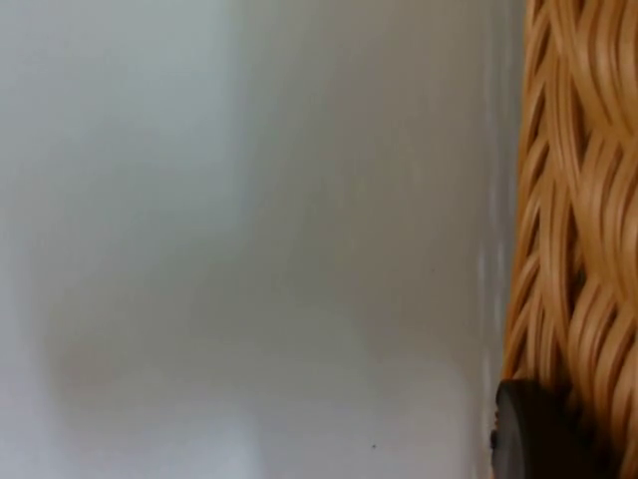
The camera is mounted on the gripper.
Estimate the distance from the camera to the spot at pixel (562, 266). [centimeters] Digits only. 10.3
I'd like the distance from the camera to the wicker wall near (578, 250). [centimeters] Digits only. 10.2
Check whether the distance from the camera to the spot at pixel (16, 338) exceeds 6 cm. Yes.
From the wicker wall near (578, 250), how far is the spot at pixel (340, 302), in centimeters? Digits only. 4.3
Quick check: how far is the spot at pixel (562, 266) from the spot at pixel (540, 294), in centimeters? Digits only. 1.0
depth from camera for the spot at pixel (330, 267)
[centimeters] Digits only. 11.6
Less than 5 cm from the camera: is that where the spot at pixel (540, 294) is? No.
